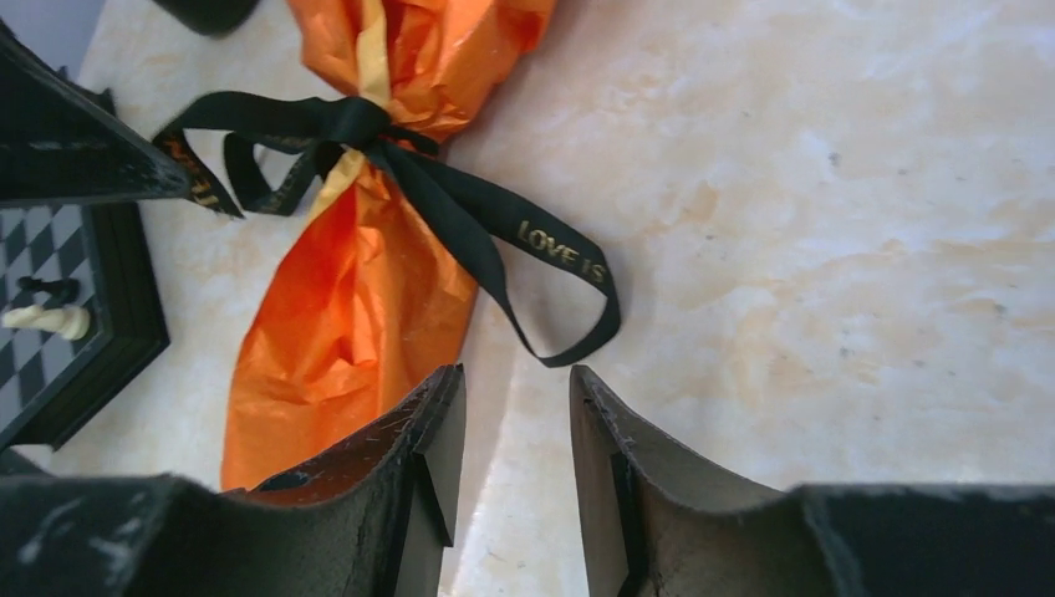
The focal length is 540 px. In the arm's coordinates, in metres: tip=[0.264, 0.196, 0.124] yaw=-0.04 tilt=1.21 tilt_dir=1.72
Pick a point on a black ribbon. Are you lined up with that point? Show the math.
Black ribbon: at (470, 210)
Going straight down, the gripper lands at: (624, 412)
Error right in the image ≈ -0.064 m
Error up in the image ≈ 0.099 m
Image right, in the arm's axes = (cos(yaw), sin(yaw)) = (cos(-0.04), sin(-0.04)) = (0.999, -0.040)
Image up, in the arm's axes = (-sin(yaw), cos(yaw)) = (0.040, 0.999)
Move = error right * image right + error up * image up = -0.064 * (0.999, -0.040) + 0.099 * (0.040, 0.999) = (-0.060, 0.101) m
Goal = tip + move = (0.264, 0.196) + (-0.060, 0.101) = (0.204, 0.297) m
Distance to move = sqrt((-0.060)^2 + 0.101^2) = 0.117 m
Lined up (within 0.02 m)? 0.117 >= 0.02, so no
